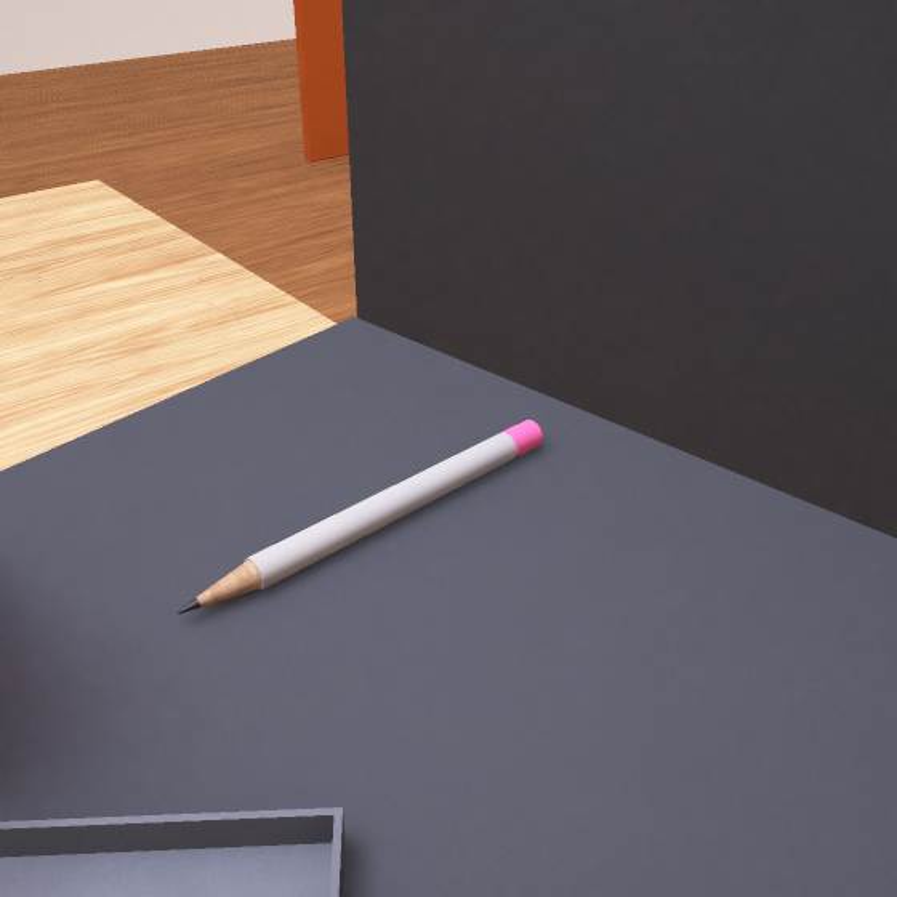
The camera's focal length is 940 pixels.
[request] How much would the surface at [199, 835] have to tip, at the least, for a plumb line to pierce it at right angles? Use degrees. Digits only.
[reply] 90
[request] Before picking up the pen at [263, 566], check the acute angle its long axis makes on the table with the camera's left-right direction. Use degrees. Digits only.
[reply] 42
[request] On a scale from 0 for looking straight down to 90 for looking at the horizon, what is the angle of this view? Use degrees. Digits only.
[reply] 57
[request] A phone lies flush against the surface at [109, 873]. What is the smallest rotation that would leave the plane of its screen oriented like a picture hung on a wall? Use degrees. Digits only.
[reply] 90
